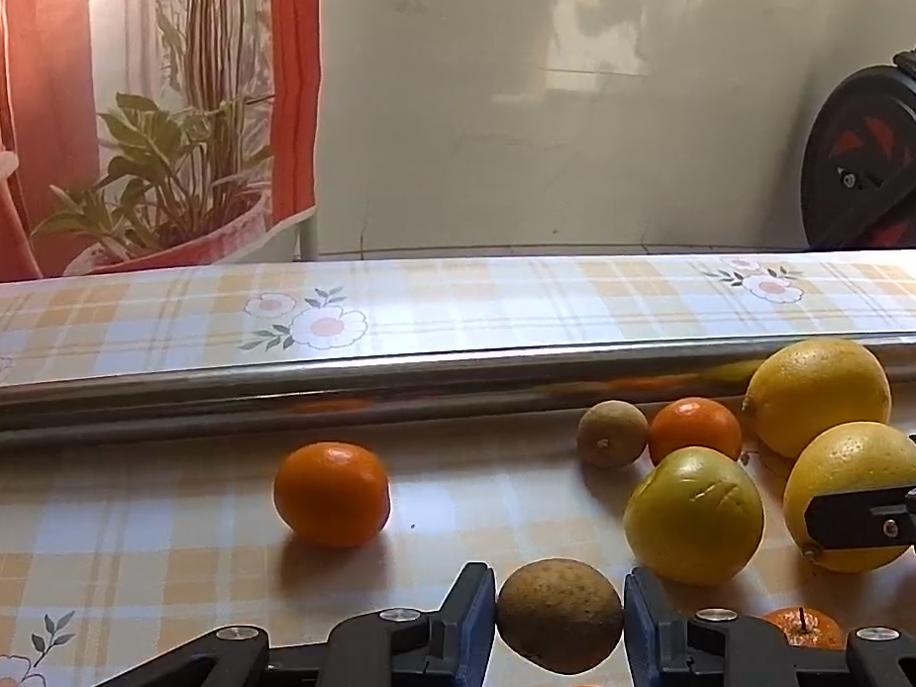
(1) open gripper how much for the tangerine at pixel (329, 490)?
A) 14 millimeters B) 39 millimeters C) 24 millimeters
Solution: B)
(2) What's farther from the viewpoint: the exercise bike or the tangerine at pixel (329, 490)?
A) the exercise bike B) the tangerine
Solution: A)
